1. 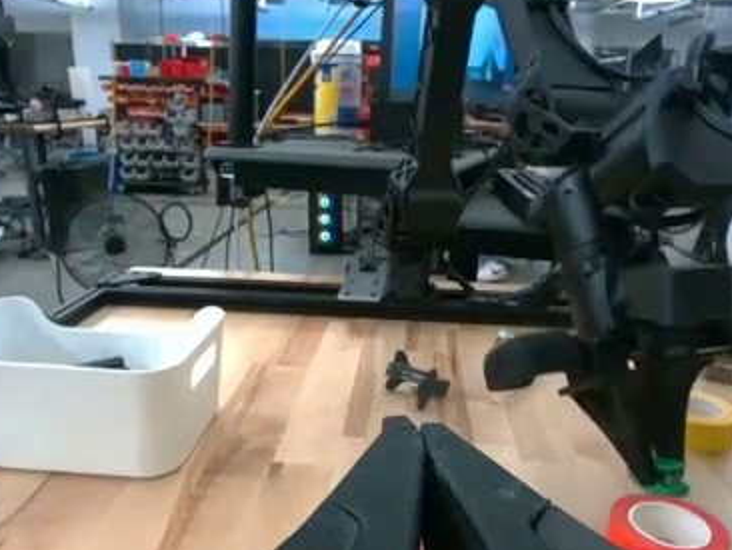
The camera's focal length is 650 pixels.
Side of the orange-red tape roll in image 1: right.
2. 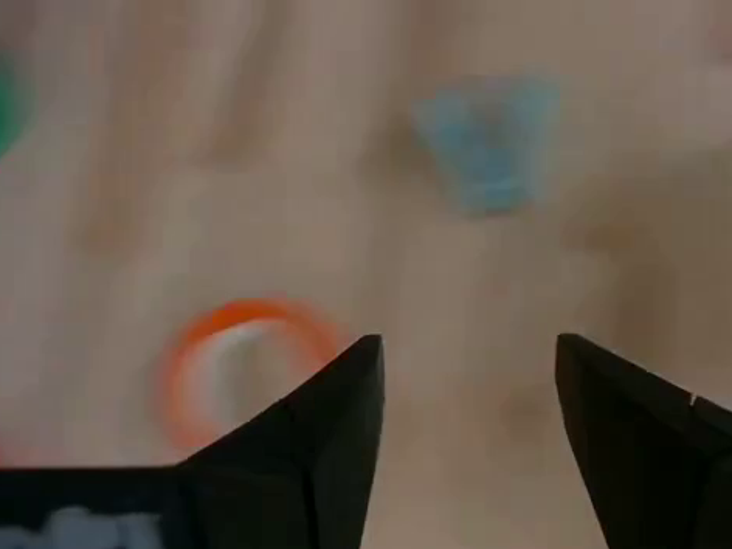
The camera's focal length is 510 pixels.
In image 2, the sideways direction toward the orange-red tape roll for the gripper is left.
